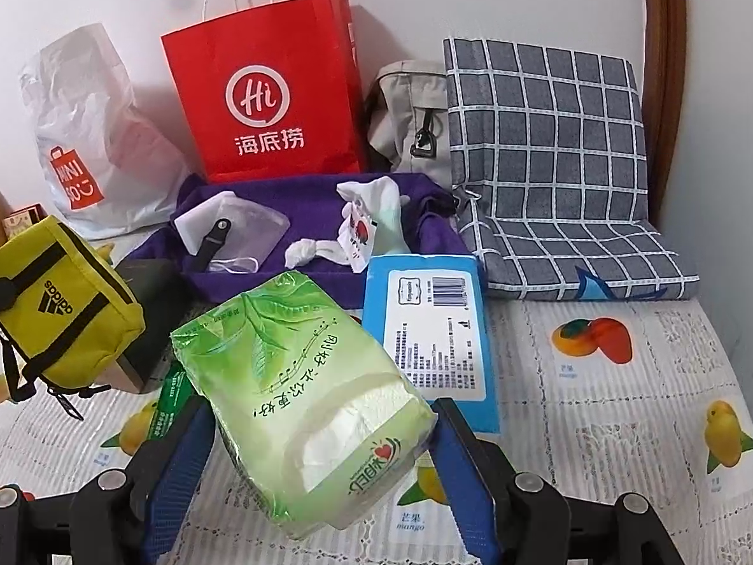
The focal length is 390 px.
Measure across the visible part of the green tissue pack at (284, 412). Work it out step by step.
Physical size ≈ 5.3 cm
Edges: (228, 450), (382, 348)
Apparent size = √((382 − 228)² + (450 − 348)²) = 185 px
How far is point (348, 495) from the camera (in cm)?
9.4
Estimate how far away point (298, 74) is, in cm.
41.8
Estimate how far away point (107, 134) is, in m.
0.425
